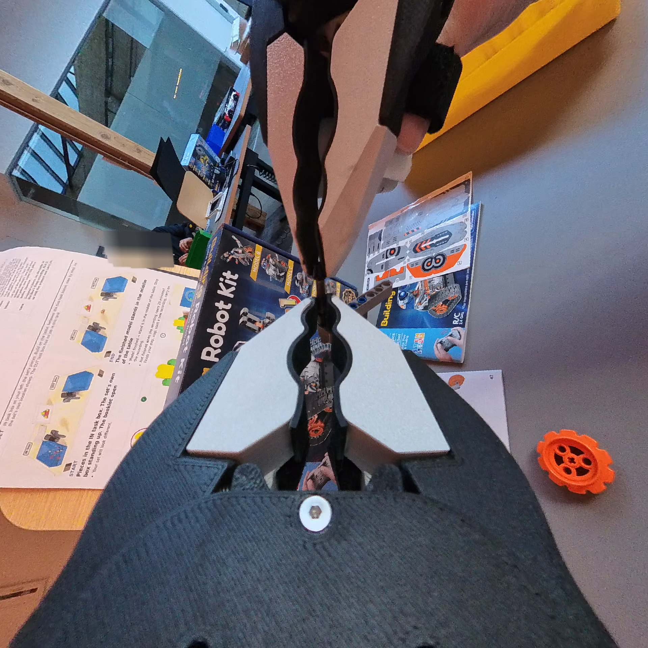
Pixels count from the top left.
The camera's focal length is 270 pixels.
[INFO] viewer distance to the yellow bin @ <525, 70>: 298 millimeters
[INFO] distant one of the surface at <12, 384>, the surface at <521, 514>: the surface at <12, 384>
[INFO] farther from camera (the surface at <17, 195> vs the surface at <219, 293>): the surface at <17, 195>
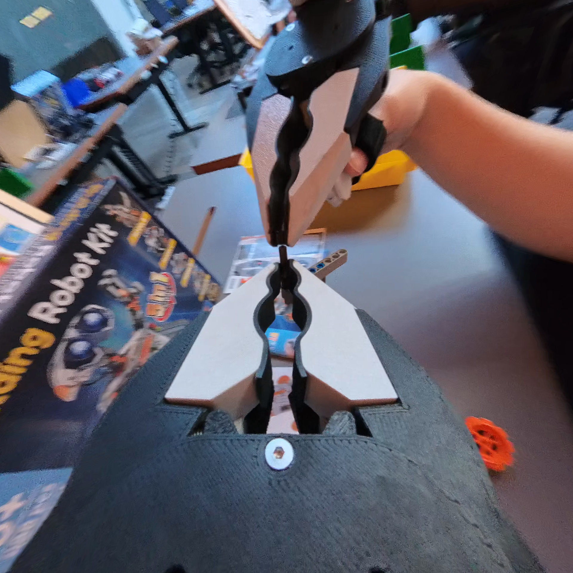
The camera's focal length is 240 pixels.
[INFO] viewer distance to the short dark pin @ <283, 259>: 137 millimeters
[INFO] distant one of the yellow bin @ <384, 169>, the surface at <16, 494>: the yellow bin @ <384, 169>
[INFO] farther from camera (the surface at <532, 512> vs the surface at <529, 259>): the surface at <529, 259>
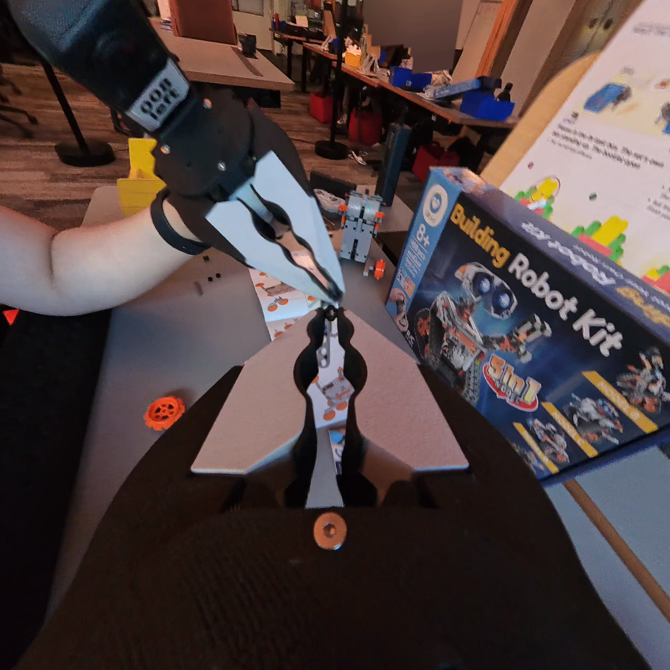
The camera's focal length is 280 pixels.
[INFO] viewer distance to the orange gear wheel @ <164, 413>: 315 millimeters
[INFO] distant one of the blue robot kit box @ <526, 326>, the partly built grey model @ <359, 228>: the partly built grey model
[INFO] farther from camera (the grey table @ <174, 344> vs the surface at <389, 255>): the surface at <389, 255>
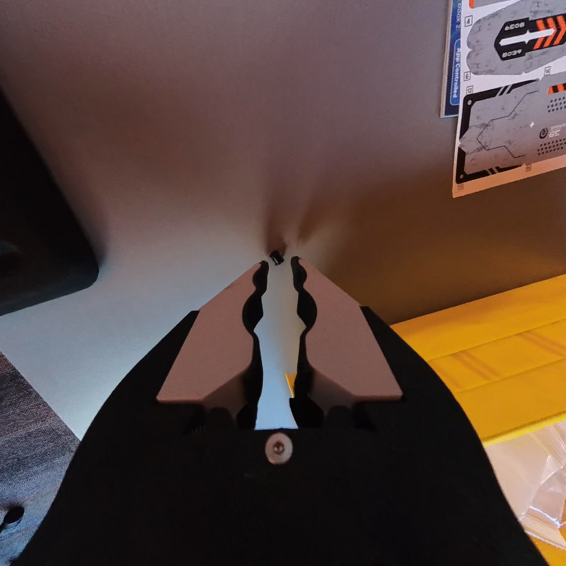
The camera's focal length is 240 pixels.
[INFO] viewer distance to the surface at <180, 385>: 67 millimeters
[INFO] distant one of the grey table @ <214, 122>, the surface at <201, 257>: the surface at <201, 257>
